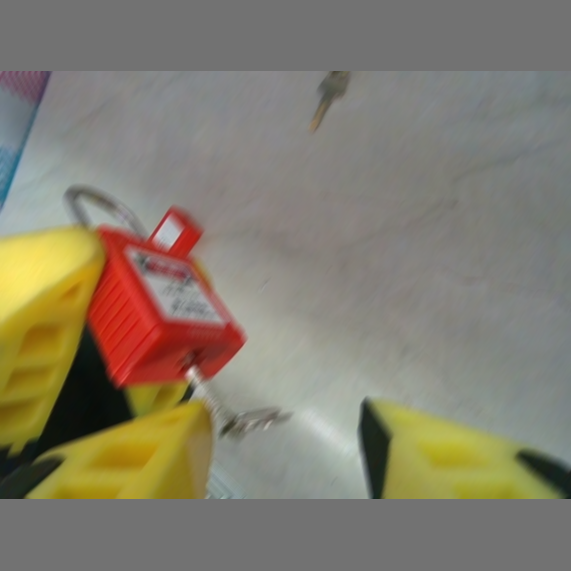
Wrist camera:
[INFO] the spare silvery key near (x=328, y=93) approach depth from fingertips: 26.9 centimeters
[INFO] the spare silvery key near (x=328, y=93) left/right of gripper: right
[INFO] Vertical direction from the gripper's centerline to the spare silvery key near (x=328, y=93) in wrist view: up
